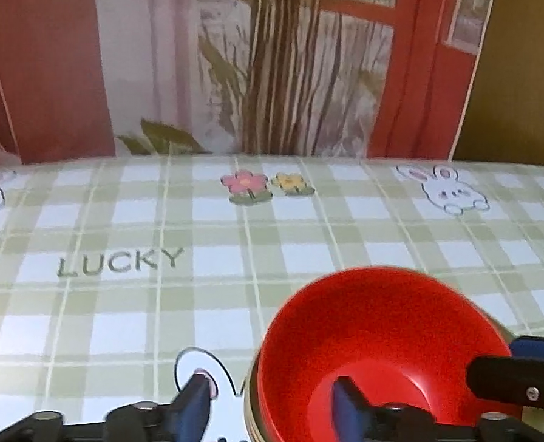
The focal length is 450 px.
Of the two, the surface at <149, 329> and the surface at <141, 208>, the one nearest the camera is the surface at <149, 329>.
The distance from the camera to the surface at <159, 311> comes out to 29 cm.
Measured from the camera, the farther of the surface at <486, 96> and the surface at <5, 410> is the surface at <486, 96>.
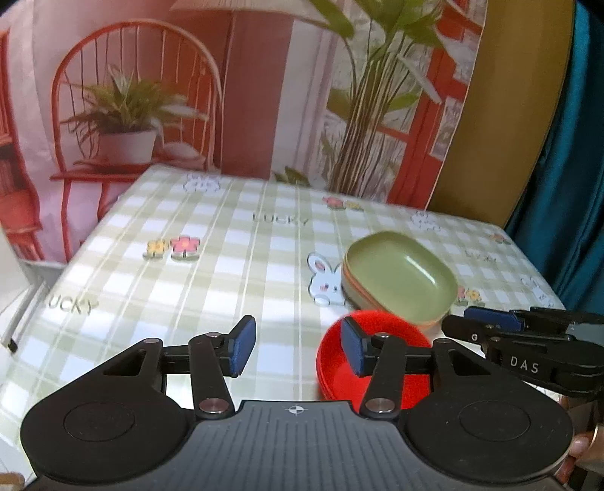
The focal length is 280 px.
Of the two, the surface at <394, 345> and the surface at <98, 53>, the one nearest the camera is the surface at <394, 345>.
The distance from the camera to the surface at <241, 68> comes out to 44 cm.
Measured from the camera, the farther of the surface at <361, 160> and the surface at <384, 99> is the surface at <361, 160>.
